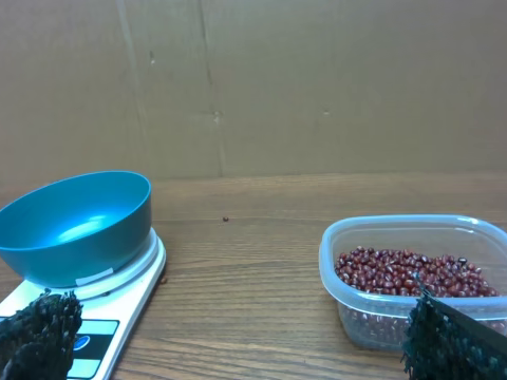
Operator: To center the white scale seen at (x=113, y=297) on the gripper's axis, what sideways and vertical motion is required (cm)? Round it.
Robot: 14 cm left / 17 cm down
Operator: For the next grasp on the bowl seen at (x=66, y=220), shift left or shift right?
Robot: left
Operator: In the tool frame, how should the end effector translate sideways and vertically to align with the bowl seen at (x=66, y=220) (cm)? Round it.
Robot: 23 cm left / 14 cm down
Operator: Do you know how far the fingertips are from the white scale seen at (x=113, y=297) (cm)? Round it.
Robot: roughly 29 cm
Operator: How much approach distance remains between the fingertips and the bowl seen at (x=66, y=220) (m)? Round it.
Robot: roughly 0.30 m
